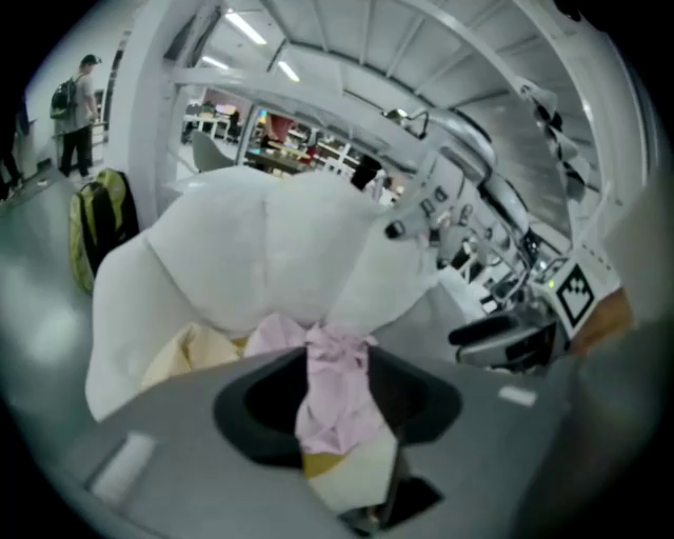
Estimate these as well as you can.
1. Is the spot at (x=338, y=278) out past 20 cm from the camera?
yep
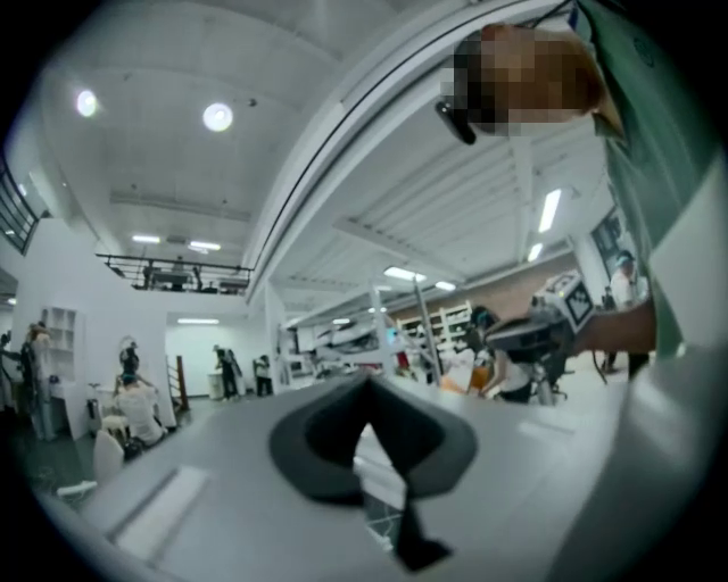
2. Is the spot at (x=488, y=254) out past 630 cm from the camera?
nope
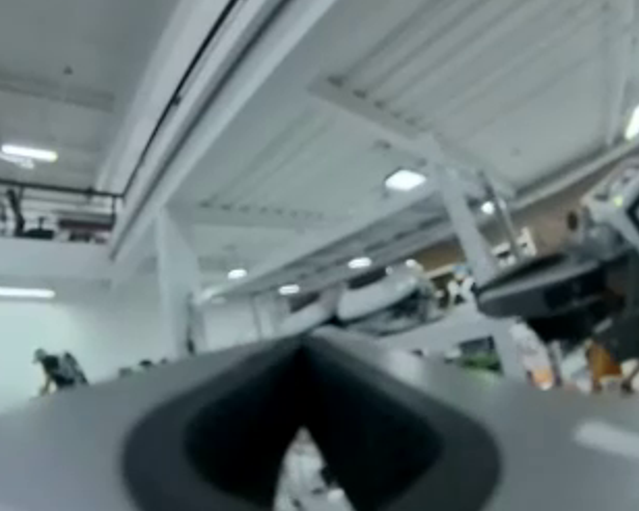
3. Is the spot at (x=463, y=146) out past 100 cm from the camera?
yep
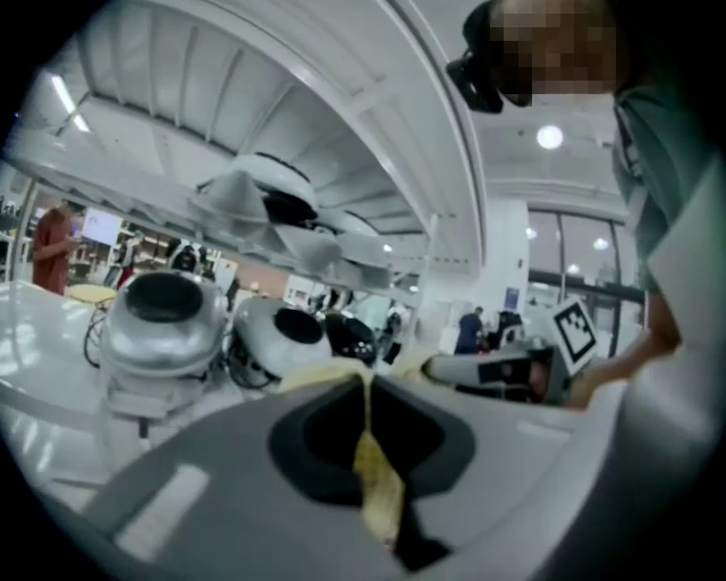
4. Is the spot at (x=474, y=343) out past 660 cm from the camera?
nope
